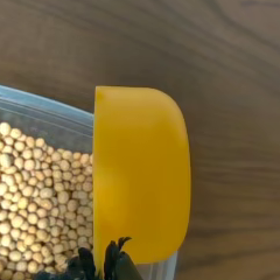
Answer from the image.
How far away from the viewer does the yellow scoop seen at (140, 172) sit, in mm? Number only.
109

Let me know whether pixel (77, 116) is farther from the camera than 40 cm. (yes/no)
No

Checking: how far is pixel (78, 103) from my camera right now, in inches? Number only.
12

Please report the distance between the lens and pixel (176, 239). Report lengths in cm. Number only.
12

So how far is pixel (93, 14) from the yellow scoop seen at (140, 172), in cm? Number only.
26

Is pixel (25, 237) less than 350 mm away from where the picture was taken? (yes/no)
Yes

